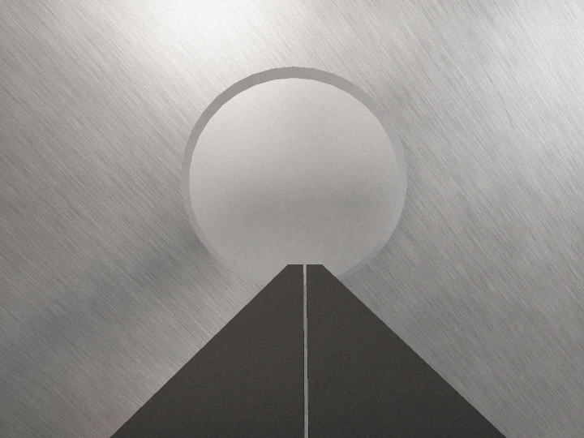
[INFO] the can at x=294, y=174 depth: 15.1 centimetres.
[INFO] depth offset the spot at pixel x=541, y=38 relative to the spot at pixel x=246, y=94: 2.6 centimetres.
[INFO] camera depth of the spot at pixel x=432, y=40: 17.1 centimetres.
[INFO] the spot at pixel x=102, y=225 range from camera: 19.4 centimetres.
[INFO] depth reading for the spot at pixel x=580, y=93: 17.5 centimetres.
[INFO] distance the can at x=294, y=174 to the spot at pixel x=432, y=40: 8.3 centimetres.
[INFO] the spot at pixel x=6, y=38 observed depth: 17.3 centimetres.
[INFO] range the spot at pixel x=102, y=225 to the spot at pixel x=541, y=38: 20.7 centimetres.
